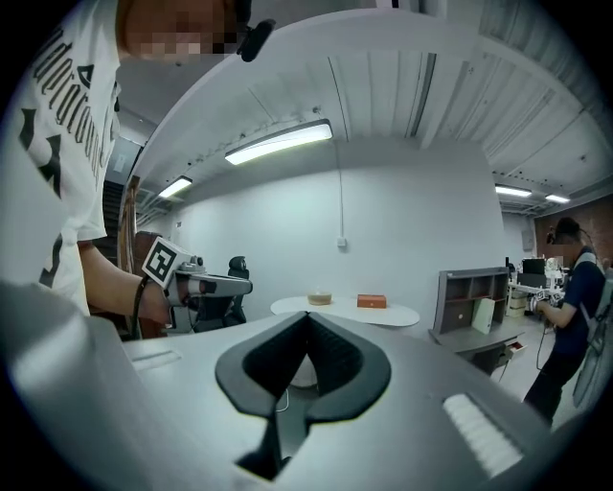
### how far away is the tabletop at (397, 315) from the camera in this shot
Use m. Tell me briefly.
In camera coordinates, the tabletop at (397, 315) has a depth of 0.931 m.

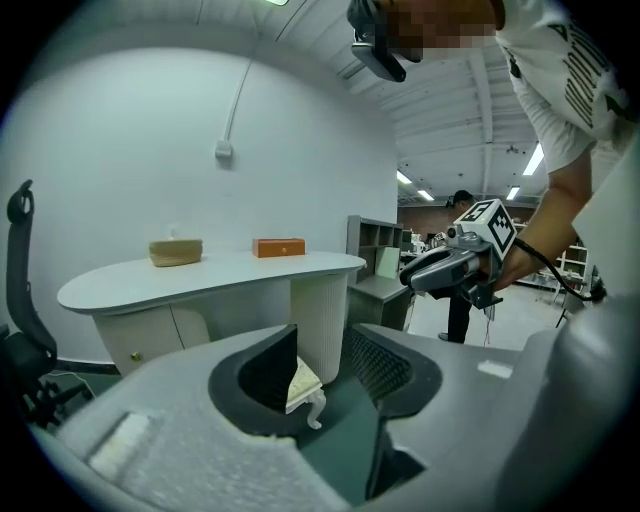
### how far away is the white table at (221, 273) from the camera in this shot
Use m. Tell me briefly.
In camera coordinates, the white table at (221, 273) has a depth of 0.406 m.

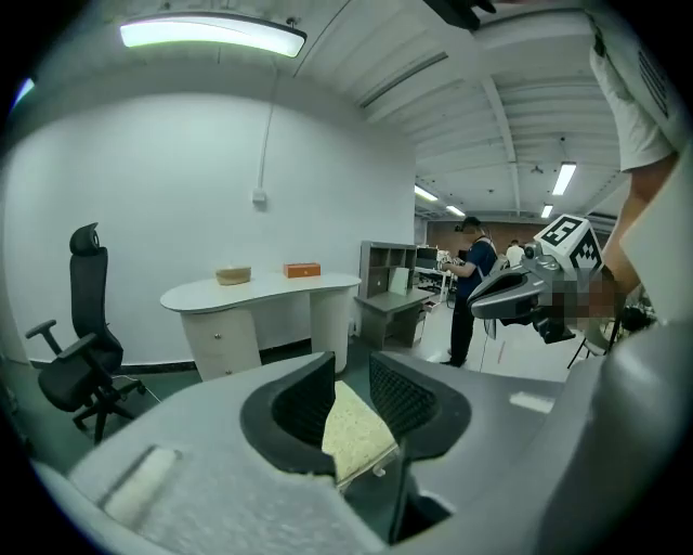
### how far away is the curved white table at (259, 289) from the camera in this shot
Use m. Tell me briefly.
In camera coordinates, the curved white table at (259, 289) has a depth of 0.792 m.

